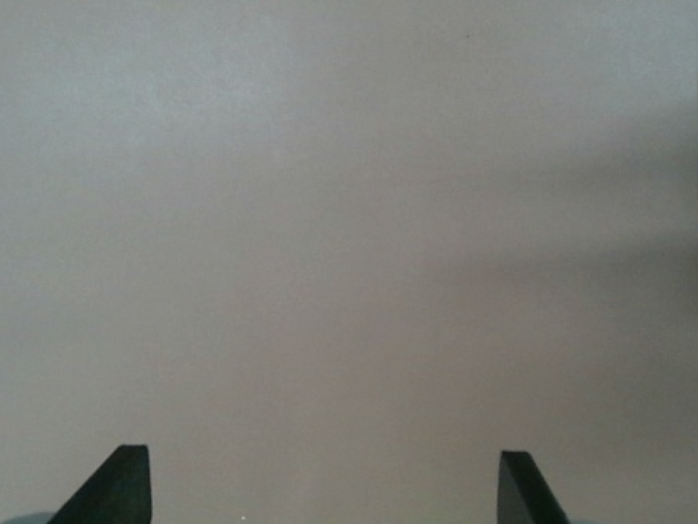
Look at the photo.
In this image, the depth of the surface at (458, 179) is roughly 60.3 cm.
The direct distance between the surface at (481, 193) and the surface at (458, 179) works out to 2.8 cm.
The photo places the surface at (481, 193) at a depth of 60.5 cm.
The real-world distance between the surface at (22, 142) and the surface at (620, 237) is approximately 63.0 cm.
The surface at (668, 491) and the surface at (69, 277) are 71.5 cm apart.
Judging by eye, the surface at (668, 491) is 66.8 cm from the camera.
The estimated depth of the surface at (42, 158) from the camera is 62.0 cm.
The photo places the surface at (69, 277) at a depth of 64.8 cm.
